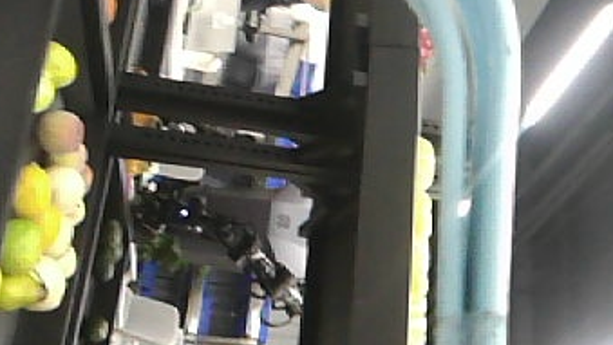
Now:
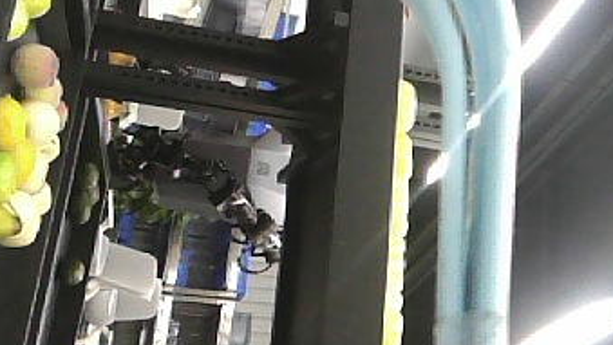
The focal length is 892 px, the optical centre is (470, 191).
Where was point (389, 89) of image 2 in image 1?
[407, 143]
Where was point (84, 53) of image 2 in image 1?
[107, 115]
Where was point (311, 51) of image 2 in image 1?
[330, 109]
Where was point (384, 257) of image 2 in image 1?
[404, 309]
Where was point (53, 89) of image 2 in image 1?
[78, 154]
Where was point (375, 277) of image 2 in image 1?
[396, 336]
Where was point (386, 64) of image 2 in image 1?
[403, 120]
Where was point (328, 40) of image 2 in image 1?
[346, 97]
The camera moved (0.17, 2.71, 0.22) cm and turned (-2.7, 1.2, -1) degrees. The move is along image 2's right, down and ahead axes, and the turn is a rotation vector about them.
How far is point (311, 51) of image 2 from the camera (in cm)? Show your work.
Same point in image 1: (330, 109)
Lens distortion: small
Corrected for the turn = (330, 109) rotated by (2.7, -1.2, 1) degrees = (312, 63)
Shift in y = 63 - 51 = 12 px
Pixels from centre = 63 - 191 = -128 px
Depth = (focal length × move down - pixels from centre × move ahead) / shift = (892 × 2.71 - (-128) × 0.22) / 12 = (2417.32 - (-28.16)) / 12 = 2445.48 / 12 = 203.8 cm
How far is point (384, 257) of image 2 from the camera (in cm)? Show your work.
Same point in image 1: (404, 309)
Lens distortion: small
Corrected for the turn = (404, 309) rotated by (2.7, -1.2, 1) degrees = (384, 265)
Shift in y = 265 - 257 = 8 px, too small to triangulate
Estimated depth ≈ 153.2 cm
